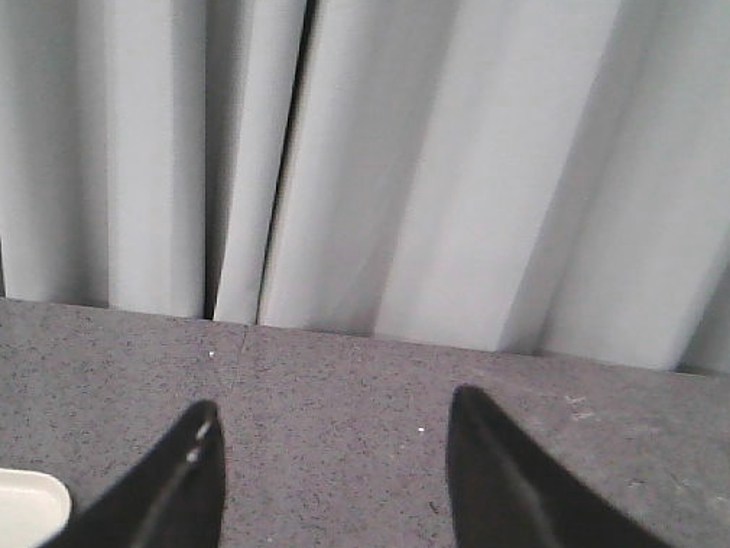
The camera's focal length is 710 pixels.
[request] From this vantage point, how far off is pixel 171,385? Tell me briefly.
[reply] Depth: 59.8 centimetres.
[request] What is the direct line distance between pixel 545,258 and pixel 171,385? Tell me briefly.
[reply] roughly 35.0 centimetres
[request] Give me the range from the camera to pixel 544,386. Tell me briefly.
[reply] The camera is 66.8 centimetres from pixel 544,386.
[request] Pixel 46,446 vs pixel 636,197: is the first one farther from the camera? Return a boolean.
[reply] false
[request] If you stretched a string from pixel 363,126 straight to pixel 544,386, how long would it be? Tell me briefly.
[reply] The distance is about 29.1 centimetres.
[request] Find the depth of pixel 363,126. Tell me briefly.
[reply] Roughly 58.3 centimetres from the viewpoint.
